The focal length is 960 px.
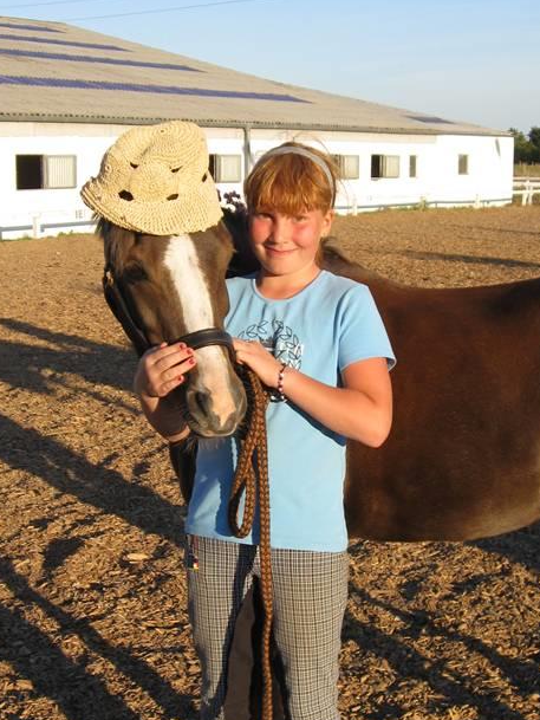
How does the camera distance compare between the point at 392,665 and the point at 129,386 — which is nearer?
the point at 392,665

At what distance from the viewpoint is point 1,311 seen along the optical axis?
12.5 meters

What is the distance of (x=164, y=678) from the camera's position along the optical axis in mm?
3778

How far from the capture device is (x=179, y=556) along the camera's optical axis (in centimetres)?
502

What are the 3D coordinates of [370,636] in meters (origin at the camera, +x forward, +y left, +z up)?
(4.13, -0.43, -1.20)

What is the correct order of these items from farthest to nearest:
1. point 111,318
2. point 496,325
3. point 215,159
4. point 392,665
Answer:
point 215,159
point 111,318
point 392,665
point 496,325

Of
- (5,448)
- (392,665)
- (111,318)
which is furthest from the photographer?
(111,318)

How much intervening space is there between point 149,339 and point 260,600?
71 cm

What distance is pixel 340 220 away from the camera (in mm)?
25456

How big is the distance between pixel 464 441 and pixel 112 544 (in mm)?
2687

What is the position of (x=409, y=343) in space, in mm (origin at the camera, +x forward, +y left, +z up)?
(3168, -460, 54)

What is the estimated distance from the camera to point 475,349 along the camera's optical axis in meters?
3.15

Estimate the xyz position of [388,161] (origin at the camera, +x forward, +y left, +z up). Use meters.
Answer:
(31.31, -3.84, 6.44)

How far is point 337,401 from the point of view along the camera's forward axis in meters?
2.21

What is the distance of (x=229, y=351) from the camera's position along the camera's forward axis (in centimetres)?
217

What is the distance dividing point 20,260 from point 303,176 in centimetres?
1624

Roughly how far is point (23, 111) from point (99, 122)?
6.96 ft

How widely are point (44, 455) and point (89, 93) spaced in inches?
802

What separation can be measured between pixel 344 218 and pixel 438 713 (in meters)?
23.5

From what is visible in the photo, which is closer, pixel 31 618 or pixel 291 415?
pixel 291 415

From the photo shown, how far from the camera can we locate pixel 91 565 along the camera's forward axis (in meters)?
4.90

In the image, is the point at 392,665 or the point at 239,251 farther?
the point at 392,665

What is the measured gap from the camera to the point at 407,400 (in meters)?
3.10
